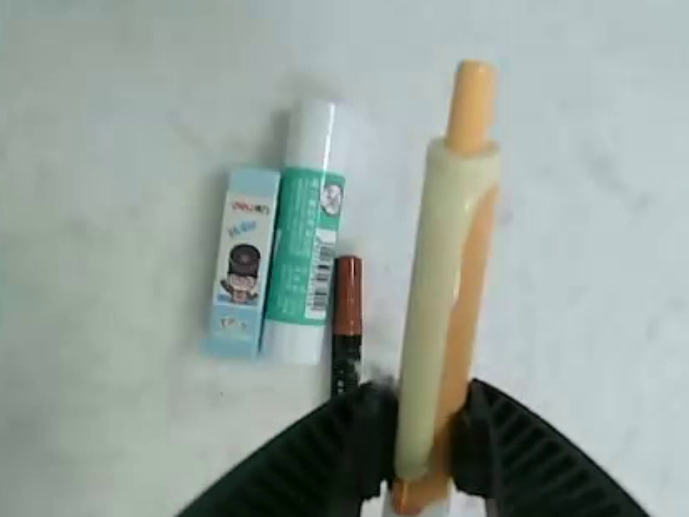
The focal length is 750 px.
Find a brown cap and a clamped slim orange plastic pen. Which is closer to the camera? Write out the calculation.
Brown cap: pixel (351, 267), depth ≈ 24.9 cm
Clamped slim orange plastic pen: pixel (461, 159), depth ≈ 11.5 cm
Comparison: 11.5 < 24.9
Closer to the camera: clamped slim orange plastic pen
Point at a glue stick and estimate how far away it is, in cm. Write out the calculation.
Location: (324, 127)
Endpoints: (289, 363), (327, 102)
Size in the image = √((327 − 289)² + (363 − 102)²) = 264 px
True size ≈ 8.2 cm
Distance = focal length × true size ÷ size in the image = 750 × 8.2 ÷ 264 = 23.3 cm
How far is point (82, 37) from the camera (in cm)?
23.9
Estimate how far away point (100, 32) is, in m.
0.239
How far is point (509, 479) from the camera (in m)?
0.108
